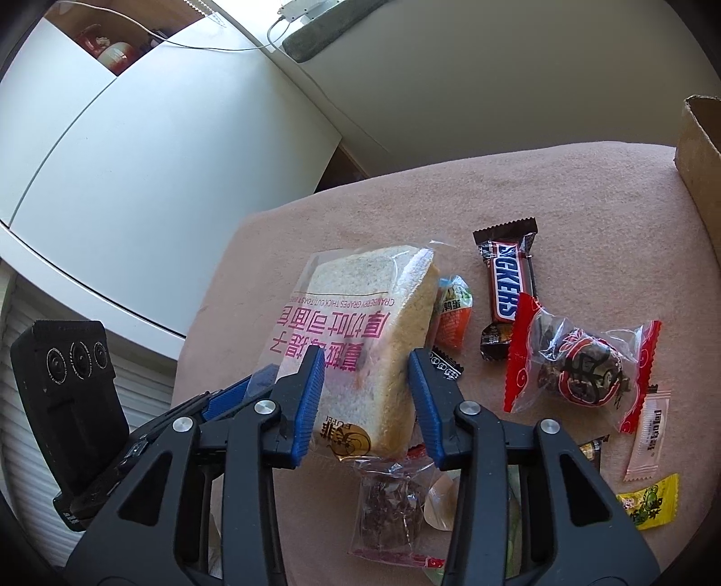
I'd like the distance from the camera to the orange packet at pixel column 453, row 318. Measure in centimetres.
14.7 centimetres.
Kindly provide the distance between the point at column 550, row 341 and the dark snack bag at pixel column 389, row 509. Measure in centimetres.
10.6 centimetres.
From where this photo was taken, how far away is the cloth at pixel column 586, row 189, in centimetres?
13.7 centimetres.
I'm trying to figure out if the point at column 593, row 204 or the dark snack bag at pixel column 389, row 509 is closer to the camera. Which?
The dark snack bag at pixel column 389, row 509.
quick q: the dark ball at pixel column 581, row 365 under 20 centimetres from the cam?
Yep.
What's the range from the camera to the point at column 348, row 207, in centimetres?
27.6 centimetres.
